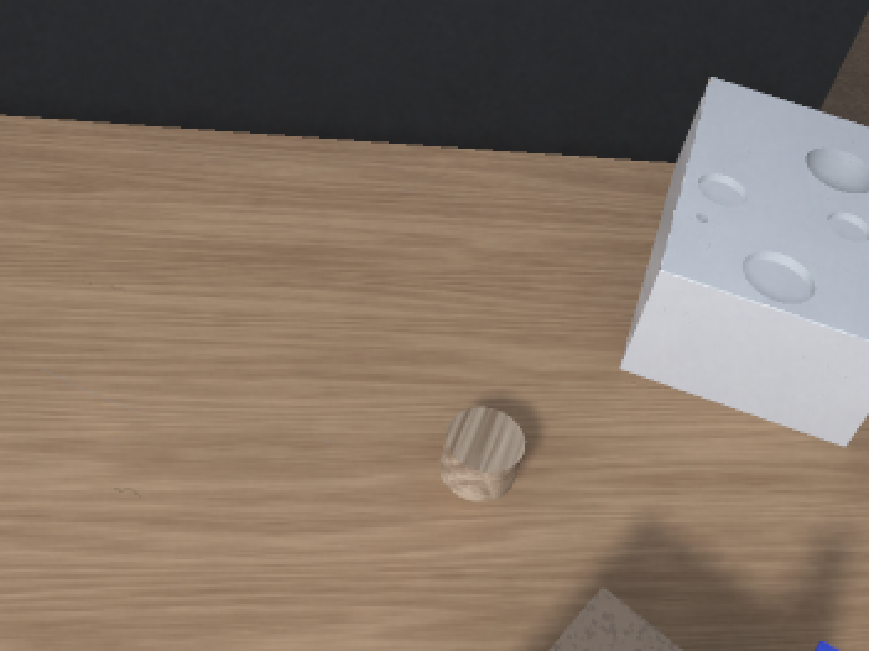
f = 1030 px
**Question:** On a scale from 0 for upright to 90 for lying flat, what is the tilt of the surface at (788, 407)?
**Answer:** 0°

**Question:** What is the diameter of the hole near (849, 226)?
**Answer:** 0.9 inches

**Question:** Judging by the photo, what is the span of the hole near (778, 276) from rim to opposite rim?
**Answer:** 1.4 inches

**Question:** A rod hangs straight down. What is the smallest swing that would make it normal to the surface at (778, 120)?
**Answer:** 0°

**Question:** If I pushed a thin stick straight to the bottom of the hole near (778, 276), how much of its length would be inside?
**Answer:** 0.2 inches

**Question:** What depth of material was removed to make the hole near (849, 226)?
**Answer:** 0.2 inches

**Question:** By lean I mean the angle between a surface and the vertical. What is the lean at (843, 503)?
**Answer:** 90°

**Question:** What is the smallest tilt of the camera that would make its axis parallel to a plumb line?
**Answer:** 44°

